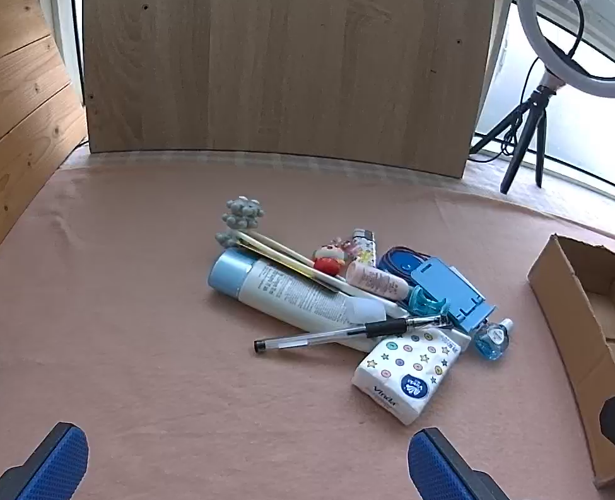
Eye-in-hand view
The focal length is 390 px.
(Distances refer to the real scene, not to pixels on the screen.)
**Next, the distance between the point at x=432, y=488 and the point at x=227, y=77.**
About 49.0 cm

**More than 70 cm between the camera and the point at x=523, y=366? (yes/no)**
No

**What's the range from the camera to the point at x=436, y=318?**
About 27.9 cm

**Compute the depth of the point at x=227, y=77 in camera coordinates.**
About 46.1 cm

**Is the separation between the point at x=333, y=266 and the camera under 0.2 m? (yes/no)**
No

